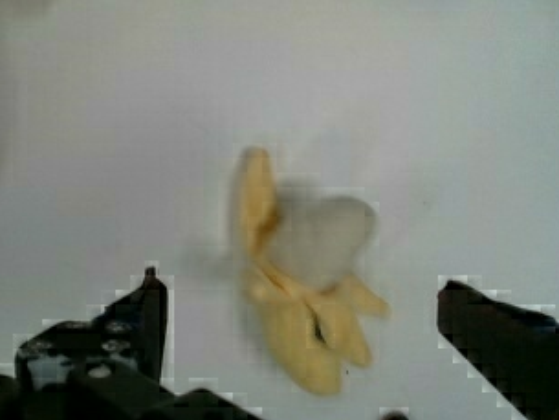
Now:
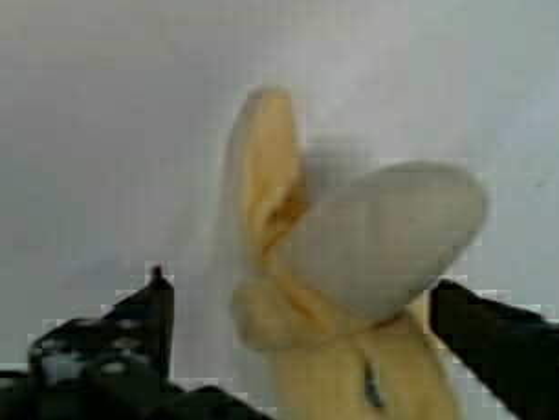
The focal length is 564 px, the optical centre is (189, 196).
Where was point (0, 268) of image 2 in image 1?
[74, 224]
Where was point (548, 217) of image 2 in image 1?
[392, 186]
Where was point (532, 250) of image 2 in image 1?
[383, 206]
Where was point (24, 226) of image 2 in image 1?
[87, 199]
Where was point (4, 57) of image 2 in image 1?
[74, 102]
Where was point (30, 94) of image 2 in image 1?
[89, 123]
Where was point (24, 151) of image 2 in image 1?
[86, 156]
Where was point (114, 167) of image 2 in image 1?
[139, 164]
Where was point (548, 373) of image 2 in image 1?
on the gripper
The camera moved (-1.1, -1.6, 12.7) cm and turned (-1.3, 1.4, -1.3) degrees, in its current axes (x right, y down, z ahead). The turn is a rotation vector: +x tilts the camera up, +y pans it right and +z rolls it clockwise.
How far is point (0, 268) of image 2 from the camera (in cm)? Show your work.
In image 1: (74, 224)
Lens distortion: small
Without the rotation = (74, 224) rotated by (1.3, -1.4, 1.3) degrees = (59, 209)
Shift in x = 59 - 0 = 59 px
Pixels from centre = 59 - 189 = -130 px
Depth = (focal length * move right - pixels from centre * move ahead) / shift = (564 * (-1.1) - (-130) * 12.7) / 59 = (-620.4 - (-1651)) / 59 = 1030.6 / 59 = 17.5 cm
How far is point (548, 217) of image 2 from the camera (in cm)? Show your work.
In image 1: (392, 186)
Lens distortion: small
Without the rotation = (392, 186) rotated by (1.3, -1.4, 1.3) degrees = (377, 178)
Shift in x = 377 - 548 = -171 px
Pixels from centre = 377 - 189 = 188 px
Depth = (focal length * move right - pixels from centre * move ahead) / shift = (564 * (-1.1) - 188 * 12.7) / (-171) = (-620.4 - 2387.6) / (-171) = -3008 / (-171) = 17.6 cm
